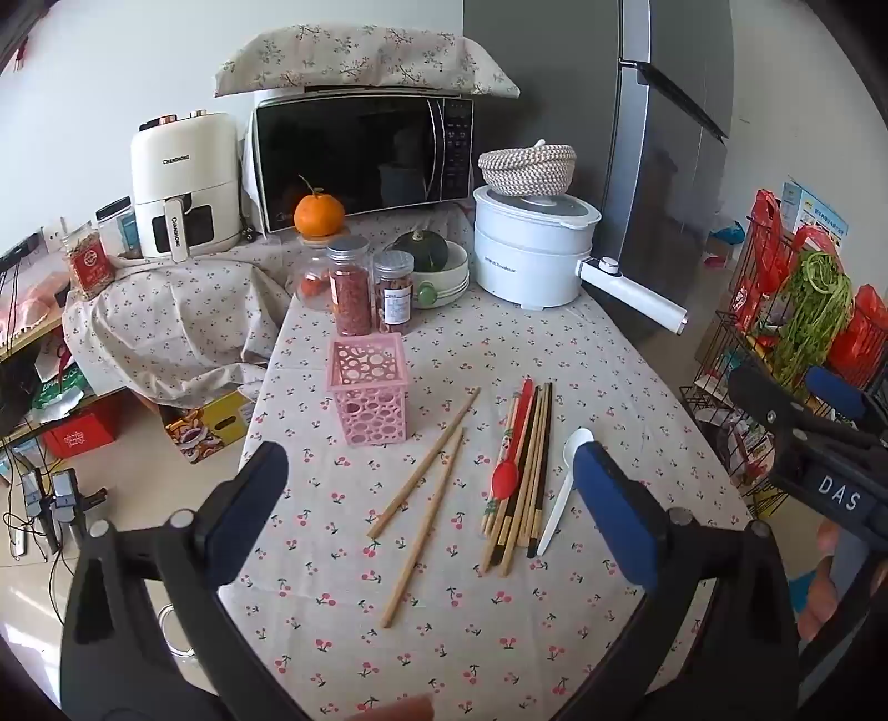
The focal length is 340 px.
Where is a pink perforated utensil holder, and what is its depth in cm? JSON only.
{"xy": [381, 384], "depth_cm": 30.4}
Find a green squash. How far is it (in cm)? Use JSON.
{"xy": [430, 251], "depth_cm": 54.7}
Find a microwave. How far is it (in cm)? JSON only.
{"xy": [377, 148], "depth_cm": 56.6}
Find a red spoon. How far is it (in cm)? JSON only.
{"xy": [504, 484], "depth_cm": 31.6}
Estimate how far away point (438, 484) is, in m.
0.326
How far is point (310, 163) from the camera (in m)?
0.518
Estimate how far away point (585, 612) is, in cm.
20.9
